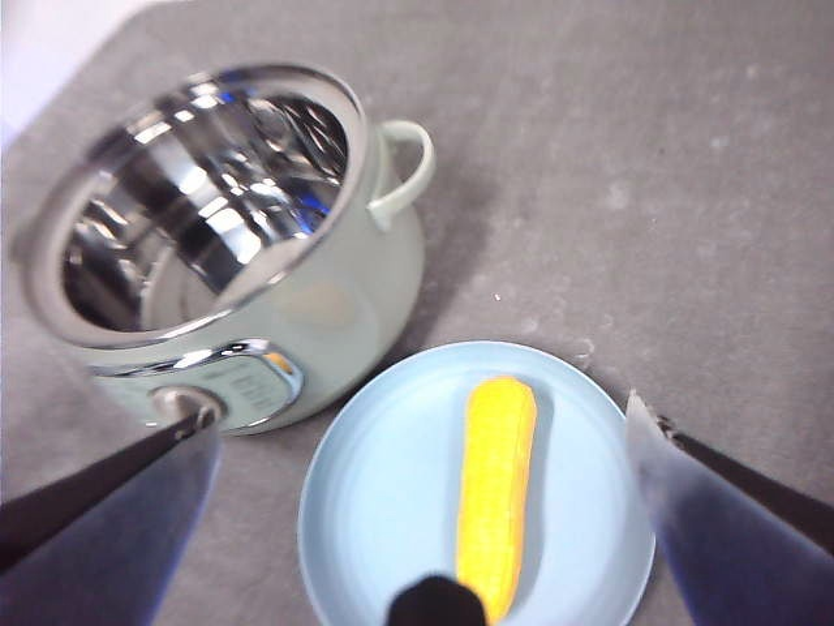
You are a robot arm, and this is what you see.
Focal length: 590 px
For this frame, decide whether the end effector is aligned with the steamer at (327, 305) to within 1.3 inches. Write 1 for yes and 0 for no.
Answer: 0
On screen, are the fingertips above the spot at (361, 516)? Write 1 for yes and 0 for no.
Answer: 1.
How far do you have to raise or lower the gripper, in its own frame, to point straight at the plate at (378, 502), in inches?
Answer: The gripper's vertical error to the plate at (378, 502), expressed in its own frame, is 6.5 inches down.
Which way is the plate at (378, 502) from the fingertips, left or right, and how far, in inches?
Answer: Roughly 1.1 inches to the left for the plate at (378, 502).
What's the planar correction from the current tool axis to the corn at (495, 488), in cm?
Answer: Aligning the claw with the corn at (495, 488) in the gripper's own frame takes 3.7 centimeters to the right and 13.0 centimeters down.
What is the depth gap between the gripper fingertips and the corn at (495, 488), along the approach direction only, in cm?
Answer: Something like 14.4 centimeters.
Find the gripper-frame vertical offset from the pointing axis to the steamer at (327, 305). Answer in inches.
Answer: The gripper's vertical error to the steamer at (327, 305), expressed in its own frame, is 1.8 inches down.
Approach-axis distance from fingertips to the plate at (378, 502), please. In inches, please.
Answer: About 6.9 inches, forward only.
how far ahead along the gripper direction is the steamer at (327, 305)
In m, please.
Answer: Around 0.197 meters forward.
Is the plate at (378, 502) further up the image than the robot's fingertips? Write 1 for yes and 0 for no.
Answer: 0.
